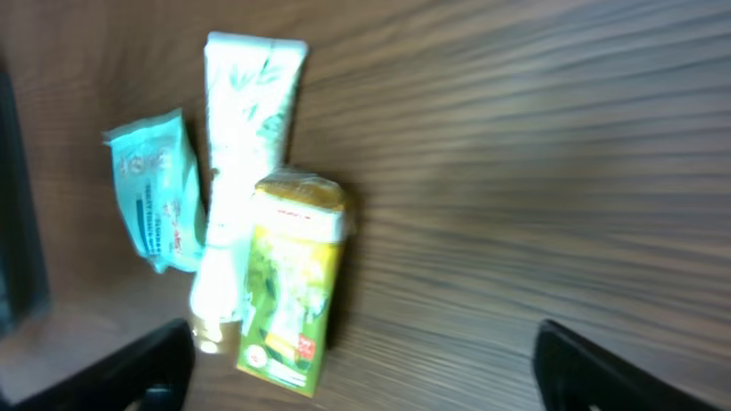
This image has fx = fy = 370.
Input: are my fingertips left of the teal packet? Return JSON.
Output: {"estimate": false}
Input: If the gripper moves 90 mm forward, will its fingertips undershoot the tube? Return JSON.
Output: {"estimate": true}
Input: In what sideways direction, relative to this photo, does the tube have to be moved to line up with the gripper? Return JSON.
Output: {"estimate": "right"}
